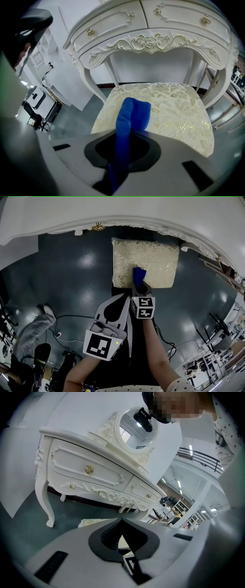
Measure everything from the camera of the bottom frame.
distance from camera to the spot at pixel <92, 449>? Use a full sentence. The spot at pixel <92, 449> lies at roughly 15.1 cm from the camera.
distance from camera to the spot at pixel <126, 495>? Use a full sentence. The spot at pixel <126, 495> lies at roughly 35.2 cm from the camera.
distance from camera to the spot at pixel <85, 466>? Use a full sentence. The spot at pixel <85, 466> lies at roughly 17.8 cm from the camera.
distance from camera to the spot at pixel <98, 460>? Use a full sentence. The spot at pixel <98, 460> lies at roughly 18.6 cm from the camera.
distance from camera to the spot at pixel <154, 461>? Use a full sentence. The spot at pixel <154, 461> lies at roughly 71.0 cm from the camera.
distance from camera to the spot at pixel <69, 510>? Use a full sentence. The spot at pixel <69, 510> lies at roughly 55.0 cm from the camera.
